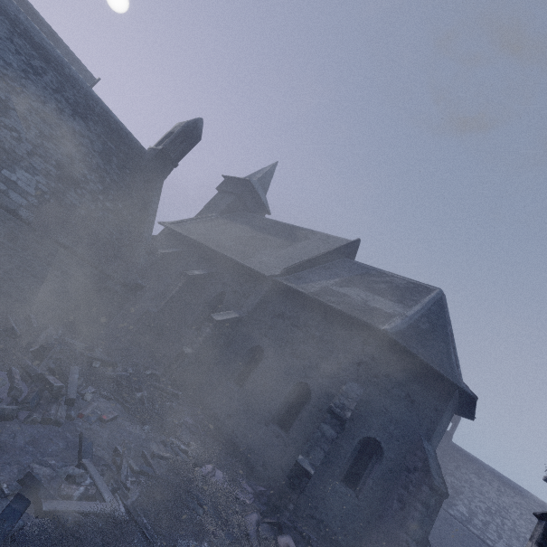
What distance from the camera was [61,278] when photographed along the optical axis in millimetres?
10709

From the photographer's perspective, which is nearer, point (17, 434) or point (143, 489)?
point (17, 434)

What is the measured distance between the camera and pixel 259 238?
20.3 meters

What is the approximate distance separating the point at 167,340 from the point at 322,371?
891 cm

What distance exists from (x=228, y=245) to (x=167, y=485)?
1396 centimetres

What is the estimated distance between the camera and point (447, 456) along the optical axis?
3167 centimetres

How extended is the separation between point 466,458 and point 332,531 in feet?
106

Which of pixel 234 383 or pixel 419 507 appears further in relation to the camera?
pixel 234 383

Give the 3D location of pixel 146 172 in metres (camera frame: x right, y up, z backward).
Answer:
(-7.07, 5.62, -16.26)

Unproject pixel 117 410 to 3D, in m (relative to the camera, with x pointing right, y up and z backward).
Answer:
(-4.80, -4.20, -8.89)

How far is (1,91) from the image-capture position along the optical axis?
10221 mm

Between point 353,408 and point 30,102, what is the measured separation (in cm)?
1612

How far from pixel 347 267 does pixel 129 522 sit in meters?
14.5

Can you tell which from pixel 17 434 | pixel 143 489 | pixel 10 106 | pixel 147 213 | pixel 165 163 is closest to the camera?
pixel 17 434

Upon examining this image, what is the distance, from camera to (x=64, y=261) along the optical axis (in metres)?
10.6

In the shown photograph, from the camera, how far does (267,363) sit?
493 inches

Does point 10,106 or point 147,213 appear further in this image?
point 147,213

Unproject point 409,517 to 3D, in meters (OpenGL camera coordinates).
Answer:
(4.20, -7.55, -8.79)

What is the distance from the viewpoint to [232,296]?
15.4m

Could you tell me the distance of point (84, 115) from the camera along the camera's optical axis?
1351 centimetres

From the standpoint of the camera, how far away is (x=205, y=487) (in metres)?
8.02

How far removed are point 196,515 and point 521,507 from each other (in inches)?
1450

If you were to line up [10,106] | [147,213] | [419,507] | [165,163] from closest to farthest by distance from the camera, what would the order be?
[419,507] → [10,106] → [147,213] → [165,163]
